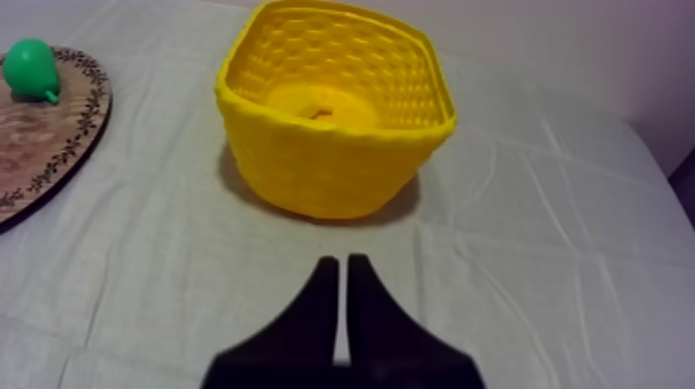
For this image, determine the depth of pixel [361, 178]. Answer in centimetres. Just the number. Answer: 28.3
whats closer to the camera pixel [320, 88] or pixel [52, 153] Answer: pixel [52, 153]
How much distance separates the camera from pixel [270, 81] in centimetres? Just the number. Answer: 40.1
